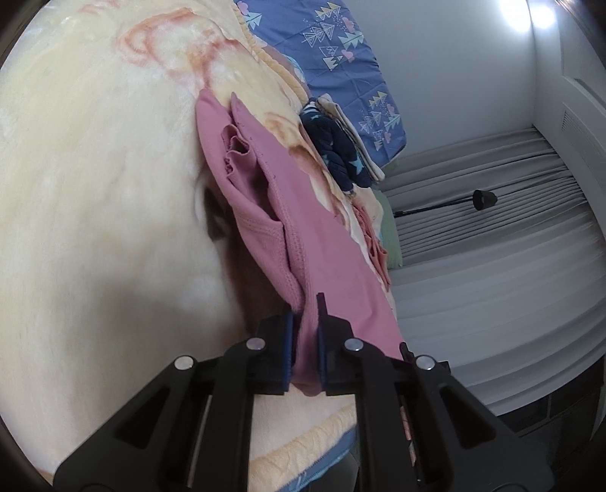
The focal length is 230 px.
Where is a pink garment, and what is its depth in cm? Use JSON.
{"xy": [377, 253], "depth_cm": 61.8}
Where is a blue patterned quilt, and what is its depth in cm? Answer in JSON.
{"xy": [329, 52], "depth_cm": 81.8}
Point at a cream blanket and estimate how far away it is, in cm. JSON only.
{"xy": [127, 270], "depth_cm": 9.4}
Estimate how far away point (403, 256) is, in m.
1.38
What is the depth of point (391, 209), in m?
1.46
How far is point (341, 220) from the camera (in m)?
0.47
